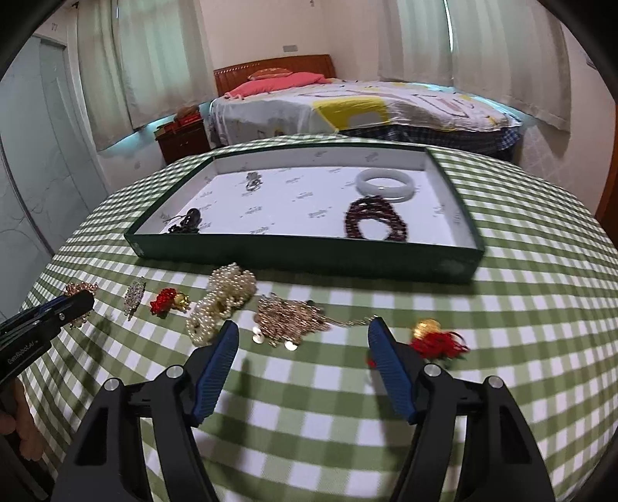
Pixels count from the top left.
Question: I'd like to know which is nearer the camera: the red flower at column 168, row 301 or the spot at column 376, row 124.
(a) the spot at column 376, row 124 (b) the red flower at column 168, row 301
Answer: (b) the red flower at column 168, row 301

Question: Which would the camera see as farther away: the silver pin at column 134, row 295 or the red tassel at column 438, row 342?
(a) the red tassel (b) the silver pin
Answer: (b) the silver pin

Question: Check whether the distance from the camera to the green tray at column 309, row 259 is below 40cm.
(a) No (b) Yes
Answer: (b) Yes

